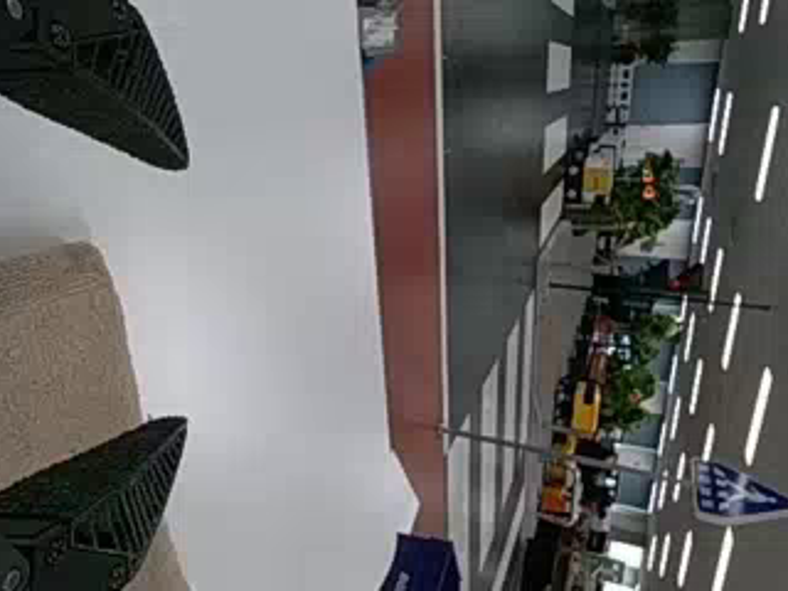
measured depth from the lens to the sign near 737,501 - 279 centimeters.
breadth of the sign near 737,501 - 47 centimeters.
